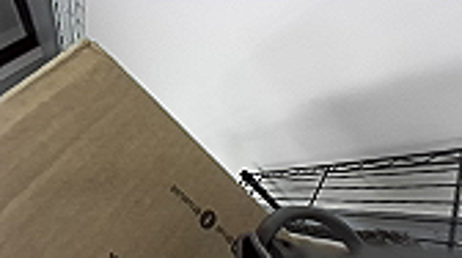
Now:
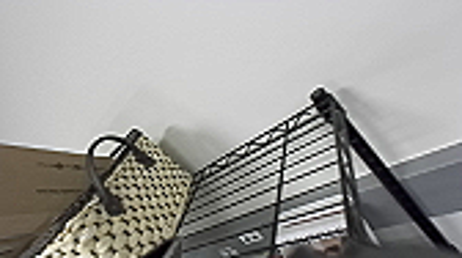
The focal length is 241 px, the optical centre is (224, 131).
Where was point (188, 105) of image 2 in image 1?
out of view
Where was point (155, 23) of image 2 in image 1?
out of view
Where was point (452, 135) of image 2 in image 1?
out of view
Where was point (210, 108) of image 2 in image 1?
out of view
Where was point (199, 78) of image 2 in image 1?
out of view
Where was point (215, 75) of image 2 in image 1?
out of view
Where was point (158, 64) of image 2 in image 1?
out of view
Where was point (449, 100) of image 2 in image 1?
out of view
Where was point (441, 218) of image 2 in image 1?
out of view
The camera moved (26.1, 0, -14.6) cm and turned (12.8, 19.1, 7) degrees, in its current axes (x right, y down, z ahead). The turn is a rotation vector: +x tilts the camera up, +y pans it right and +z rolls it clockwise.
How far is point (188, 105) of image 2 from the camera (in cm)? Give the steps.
Same point in image 1: out of view, so can't triangulate
Depth by eye ≈ 50.0 cm
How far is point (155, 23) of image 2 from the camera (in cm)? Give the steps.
Same point in image 1: out of view, so can't triangulate
Depth by eye ≈ 41.1 cm
